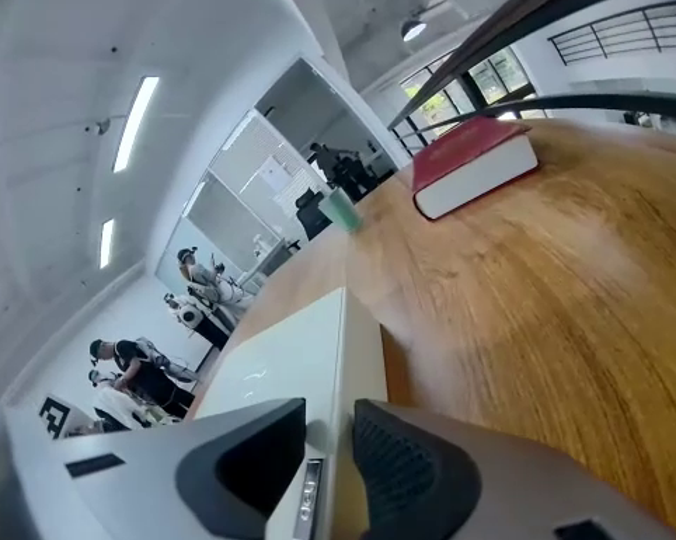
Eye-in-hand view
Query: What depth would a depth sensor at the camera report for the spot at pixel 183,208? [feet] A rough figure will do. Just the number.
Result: 10
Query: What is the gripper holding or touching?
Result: Its jaws are at the edge of a white, box-like object with a small label reading "deli".
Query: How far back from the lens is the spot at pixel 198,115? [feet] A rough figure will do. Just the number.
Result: 7
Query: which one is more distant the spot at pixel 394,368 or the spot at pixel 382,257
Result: spot at pixel 382,257
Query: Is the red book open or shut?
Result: Shut, lying flat
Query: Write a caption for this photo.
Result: A gripper works at a wooden table in a bright white room, with people in caps in the background.
